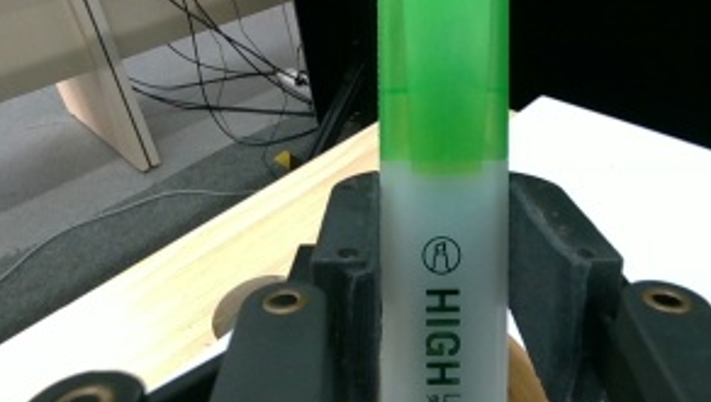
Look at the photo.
does the camera sit more than 20 cm from point column 517, row 186
=> no
does the camera sit more than 500 cm from point column 171, row 62
=> no
does the camera sit more than 4 cm from point column 395, row 261
=> yes
does the camera sit more than 15 cm from the green-capped highlighter seen at column 444, row 191
=> no
does the camera sit more than 20 cm from point column 488, row 127
=> no
does the camera sit more than 8.7 cm from point column 675, row 310
=> no
Please compare point column 269, row 32 and point column 420, row 174 and say which is nearer to the camera.
=> point column 420, row 174
How far is the green-capped highlighter seen at column 444, row 191 to point column 517, row 186, in cm?
=> around 1.5 cm
